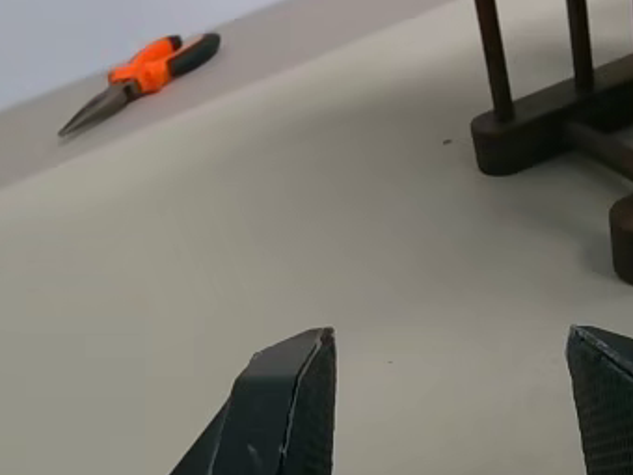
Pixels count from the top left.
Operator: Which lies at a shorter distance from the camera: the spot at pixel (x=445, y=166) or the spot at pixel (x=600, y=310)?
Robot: spot at pixel (x=600, y=310)
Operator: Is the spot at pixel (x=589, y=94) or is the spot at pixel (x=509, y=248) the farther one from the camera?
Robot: spot at pixel (x=589, y=94)
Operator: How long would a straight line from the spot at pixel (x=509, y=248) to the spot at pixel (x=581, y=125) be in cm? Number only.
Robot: 6.7
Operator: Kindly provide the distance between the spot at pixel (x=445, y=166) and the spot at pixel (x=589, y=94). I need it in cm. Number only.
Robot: 6.2
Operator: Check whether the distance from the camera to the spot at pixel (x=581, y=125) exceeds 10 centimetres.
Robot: Yes
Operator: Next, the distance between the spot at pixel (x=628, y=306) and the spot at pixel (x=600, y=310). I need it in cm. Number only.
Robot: 0.8
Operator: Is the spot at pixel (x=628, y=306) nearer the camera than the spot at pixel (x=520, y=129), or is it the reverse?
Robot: spot at pixel (x=628, y=306)
